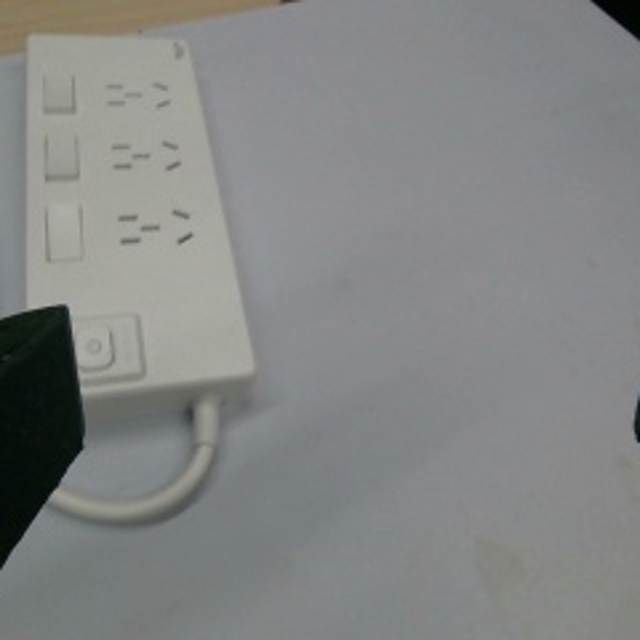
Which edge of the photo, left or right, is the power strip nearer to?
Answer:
left
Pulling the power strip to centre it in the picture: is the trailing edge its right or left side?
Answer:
left
